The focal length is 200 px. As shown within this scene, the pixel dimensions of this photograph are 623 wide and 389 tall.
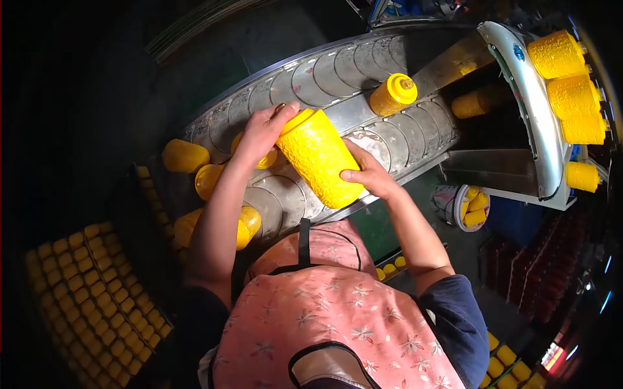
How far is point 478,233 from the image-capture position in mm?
1426

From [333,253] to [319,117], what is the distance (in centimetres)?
27.5

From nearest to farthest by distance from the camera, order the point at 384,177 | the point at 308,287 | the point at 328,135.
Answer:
the point at 308,287
the point at 328,135
the point at 384,177

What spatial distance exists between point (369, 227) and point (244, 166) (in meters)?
1.154

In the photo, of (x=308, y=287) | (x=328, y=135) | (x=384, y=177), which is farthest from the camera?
(x=384, y=177)

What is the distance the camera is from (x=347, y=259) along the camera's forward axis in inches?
16.07

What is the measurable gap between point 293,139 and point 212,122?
0.442m

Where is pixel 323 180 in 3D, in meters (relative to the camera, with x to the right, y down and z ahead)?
(0.003, -0.022, 0.301)

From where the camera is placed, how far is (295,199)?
591mm

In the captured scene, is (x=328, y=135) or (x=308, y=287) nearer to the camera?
(x=308, y=287)

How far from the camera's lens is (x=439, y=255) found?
0.313 m

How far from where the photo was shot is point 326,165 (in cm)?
29.0

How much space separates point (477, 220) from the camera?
106.2cm

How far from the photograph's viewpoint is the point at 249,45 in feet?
3.653

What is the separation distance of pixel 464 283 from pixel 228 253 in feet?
1.217

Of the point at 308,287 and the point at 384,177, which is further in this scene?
the point at 384,177

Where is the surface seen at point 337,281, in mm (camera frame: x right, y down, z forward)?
(24, 128, 275)

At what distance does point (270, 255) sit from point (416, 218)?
317 millimetres

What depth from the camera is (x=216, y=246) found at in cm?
26.0

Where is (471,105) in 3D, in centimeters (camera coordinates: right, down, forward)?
(52.3, -31.5, 49.2)

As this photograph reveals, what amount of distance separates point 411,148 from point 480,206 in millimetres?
898

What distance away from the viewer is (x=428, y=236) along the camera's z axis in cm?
32.8
